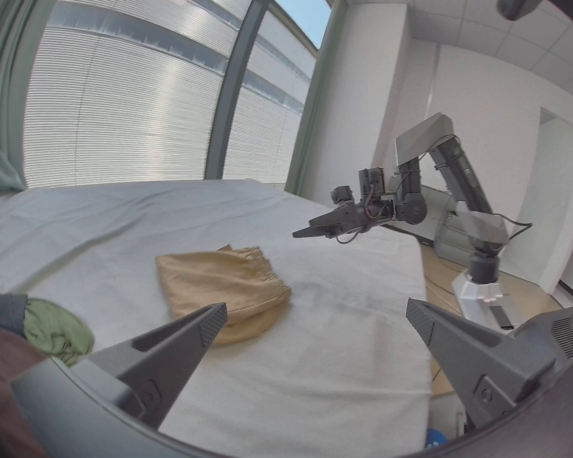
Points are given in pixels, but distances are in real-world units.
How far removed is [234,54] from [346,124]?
1325mm

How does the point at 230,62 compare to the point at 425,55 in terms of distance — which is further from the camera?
the point at 425,55

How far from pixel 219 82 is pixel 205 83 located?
13.0 cm

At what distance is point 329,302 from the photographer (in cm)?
44.0

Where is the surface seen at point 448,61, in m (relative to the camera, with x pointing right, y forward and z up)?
(2.186, 1.437, 2.292)

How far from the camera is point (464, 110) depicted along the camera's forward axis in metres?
1.558

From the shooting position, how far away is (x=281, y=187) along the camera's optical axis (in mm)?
2265

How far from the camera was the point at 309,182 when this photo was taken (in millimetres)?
2223

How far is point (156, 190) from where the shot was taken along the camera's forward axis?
88.2 centimetres

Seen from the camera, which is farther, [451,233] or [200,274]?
[451,233]

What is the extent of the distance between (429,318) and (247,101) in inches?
69.46

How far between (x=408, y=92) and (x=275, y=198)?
2459 millimetres

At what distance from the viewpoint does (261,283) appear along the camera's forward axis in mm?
396

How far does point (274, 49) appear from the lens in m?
1.306

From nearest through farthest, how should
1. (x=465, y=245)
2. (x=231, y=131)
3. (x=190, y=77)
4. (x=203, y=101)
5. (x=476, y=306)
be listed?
(x=476, y=306) < (x=190, y=77) < (x=203, y=101) < (x=231, y=131) < (x=465, y=245)

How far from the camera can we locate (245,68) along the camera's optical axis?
1168 millimetres

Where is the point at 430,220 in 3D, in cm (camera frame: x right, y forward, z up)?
(197.5, 219.7, 8.3)

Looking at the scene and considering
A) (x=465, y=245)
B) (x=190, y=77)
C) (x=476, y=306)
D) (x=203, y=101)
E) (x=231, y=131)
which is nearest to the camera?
(x=476, y=306)

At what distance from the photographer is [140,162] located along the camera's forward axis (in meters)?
1.025

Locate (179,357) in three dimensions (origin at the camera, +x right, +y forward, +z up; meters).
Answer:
(-0.041, 0.061, -0.049)

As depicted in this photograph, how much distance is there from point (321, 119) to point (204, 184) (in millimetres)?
1555

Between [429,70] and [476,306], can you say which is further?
[429,70]

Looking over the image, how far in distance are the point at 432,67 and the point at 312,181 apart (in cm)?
241.3
